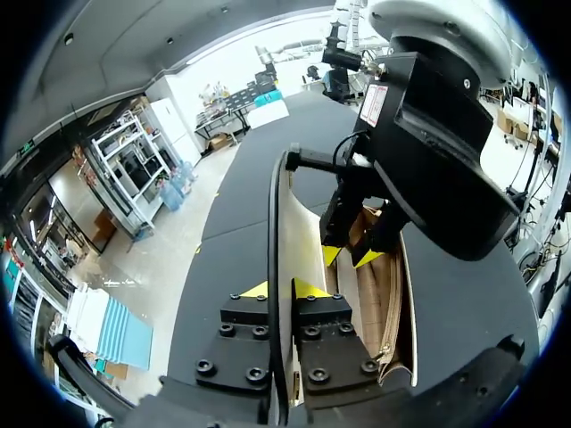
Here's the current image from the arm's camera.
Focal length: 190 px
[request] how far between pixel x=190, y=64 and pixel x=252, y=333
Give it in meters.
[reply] My estimate is 6.01 meters.
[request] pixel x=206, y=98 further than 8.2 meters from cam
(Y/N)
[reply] N
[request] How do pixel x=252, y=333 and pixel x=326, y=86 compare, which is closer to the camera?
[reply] Pixel x=252, y=333, by the look of it.
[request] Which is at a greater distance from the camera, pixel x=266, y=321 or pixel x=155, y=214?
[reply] Pixel x=155, y=214, I'd say.
